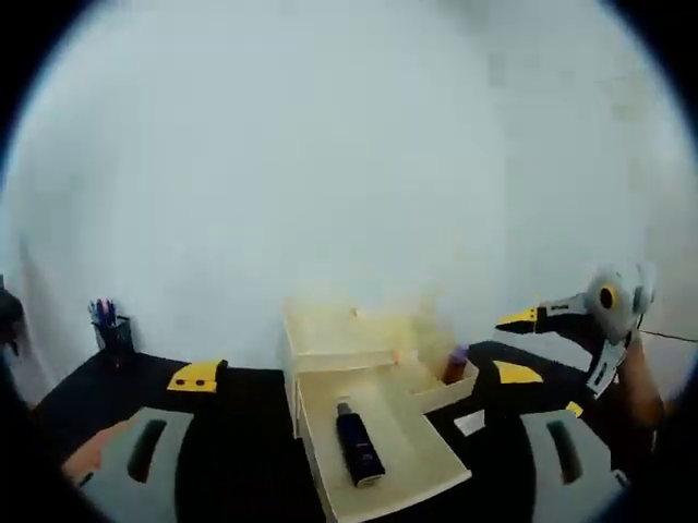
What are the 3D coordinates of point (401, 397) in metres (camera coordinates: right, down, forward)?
(0.061, 0.170, 0.251)

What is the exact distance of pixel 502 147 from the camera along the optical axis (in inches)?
24.55

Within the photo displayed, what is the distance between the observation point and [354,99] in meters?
0.442

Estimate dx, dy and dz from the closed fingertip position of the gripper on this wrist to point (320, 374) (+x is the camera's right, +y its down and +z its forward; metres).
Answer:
(-0.039, 0.087, 0.133)

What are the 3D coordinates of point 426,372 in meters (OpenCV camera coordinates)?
(0.143, 0.215, 0.398)

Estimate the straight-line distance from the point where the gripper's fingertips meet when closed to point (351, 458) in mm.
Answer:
156

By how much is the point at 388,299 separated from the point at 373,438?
1.104 ft

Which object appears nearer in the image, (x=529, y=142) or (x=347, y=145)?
(x=347, y=145)

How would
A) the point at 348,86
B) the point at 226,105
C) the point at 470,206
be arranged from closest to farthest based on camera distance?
the point at 226,105 → the point at 348,86 → the point at 470,206

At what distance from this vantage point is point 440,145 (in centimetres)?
53.0

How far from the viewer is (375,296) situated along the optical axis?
51.1cm

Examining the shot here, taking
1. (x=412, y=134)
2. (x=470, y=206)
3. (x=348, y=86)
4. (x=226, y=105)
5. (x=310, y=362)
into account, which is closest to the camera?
(x=310, y=362)

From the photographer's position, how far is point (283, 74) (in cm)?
38.1

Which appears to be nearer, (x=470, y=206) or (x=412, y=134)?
(x=412, y=134)

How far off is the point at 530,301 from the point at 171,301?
95.5 centimetres

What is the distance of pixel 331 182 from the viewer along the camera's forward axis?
1.474 feet

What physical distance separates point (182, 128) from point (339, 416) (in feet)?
1.932

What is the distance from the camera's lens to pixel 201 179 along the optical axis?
35.9cm

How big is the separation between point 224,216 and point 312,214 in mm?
176

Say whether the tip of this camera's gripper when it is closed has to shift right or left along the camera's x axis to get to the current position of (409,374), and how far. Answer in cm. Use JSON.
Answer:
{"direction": "right", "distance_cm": 10.6}

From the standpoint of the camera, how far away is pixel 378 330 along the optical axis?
0.425m

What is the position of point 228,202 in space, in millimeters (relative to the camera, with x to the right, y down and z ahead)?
(-240, -115, 385)

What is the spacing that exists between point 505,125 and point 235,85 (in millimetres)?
862

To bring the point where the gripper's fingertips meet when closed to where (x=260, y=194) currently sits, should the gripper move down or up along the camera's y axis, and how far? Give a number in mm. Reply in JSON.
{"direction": "up", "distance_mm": 180}

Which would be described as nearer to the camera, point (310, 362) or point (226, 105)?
point (310, 362)

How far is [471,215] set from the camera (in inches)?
23.19

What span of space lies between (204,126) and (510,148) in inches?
35.80
